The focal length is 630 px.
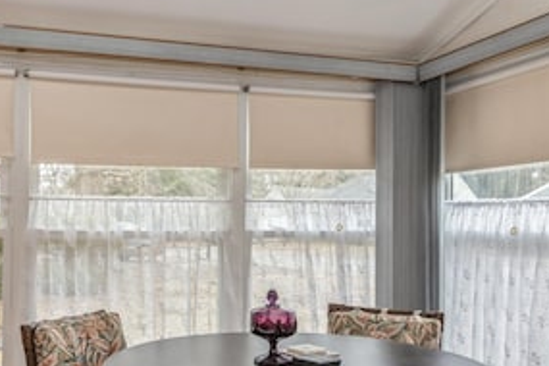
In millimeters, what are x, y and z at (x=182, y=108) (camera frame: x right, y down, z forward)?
(-542, -424, 3645)

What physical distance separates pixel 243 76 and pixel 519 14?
1.46 m

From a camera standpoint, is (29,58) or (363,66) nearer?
(29,58)

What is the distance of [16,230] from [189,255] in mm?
991

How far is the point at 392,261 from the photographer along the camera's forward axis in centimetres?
405

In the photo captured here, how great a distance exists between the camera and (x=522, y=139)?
3.61m

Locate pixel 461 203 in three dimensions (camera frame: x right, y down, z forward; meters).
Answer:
(1.07, 0.13, 4.01)

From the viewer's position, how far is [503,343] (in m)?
3.64

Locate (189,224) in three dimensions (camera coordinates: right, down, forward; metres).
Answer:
(-0.50, 0.24, 3.63)

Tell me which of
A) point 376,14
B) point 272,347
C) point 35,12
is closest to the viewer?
point 272,347

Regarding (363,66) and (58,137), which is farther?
(363,66)

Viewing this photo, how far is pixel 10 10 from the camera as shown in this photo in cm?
307

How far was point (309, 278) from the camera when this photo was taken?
154 inches

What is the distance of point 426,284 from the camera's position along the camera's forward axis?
4.09 metres

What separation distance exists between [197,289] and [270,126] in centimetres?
108

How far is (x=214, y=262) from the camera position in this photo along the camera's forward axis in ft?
12.1

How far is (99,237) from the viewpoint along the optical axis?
3364mm

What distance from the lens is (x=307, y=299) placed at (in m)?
3.90

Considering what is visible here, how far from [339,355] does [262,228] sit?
1519 millimetres

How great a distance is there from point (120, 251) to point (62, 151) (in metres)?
0.64

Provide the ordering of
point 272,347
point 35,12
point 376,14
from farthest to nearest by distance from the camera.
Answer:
point 376,14 > point 35,12 > point 272,347

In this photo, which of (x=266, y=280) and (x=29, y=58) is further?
(x=266, y=280)

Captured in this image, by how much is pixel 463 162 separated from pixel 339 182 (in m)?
0.71
